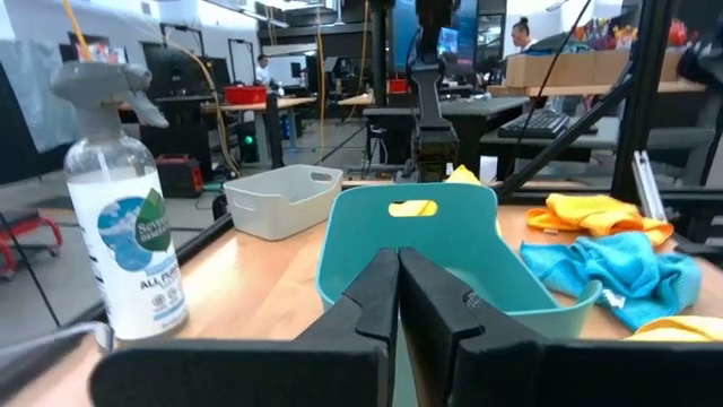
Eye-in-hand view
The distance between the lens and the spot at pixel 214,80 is 4.86 m.
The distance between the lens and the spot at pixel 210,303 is 0.45 m.
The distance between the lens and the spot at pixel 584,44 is 2.80 m.
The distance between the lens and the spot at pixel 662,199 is 0.71 m.
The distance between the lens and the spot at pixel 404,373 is 0.23 m.
